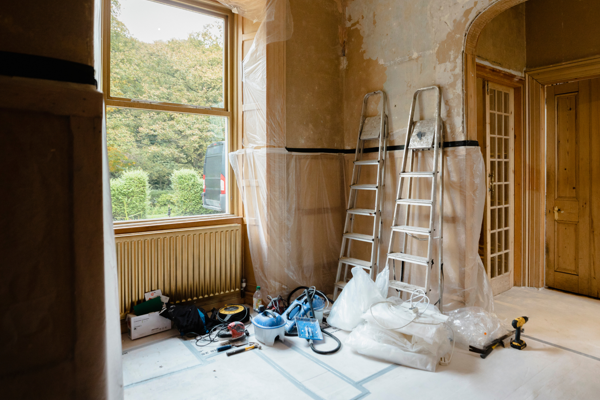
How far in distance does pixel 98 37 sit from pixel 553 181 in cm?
415

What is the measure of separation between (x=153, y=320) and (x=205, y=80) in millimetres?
2097

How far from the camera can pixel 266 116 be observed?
3442 millimetres

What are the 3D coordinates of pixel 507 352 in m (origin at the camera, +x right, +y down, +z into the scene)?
(1.43, 1.05, 2.53)

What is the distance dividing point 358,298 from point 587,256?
8.26 feet

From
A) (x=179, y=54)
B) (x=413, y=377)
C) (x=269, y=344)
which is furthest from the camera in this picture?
(x=179, y=54)

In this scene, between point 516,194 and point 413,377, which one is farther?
point 516,194

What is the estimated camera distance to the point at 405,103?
330 cm

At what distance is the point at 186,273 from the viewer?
3.45 metres

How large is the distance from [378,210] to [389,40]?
1605 millimetres

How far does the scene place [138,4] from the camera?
3.26 m

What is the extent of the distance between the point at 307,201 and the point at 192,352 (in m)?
1.59

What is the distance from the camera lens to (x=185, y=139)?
3503 mm

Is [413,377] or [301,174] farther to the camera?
[301,174]

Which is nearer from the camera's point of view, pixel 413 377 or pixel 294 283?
pixel 413 377

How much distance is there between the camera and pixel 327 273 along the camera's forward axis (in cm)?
385

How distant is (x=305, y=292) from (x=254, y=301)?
460 millimetres

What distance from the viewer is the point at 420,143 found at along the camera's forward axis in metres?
3.10

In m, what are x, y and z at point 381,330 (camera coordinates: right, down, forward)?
(0.56, 0.87, 2.55)

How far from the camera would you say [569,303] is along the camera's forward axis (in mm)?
3385

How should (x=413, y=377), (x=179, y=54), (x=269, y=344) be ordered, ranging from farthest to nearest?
(x=179, y=54), (x=269, y=344), (x=413, y=377)

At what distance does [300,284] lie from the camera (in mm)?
3669

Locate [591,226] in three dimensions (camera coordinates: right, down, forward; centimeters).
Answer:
(291, 27, 348)
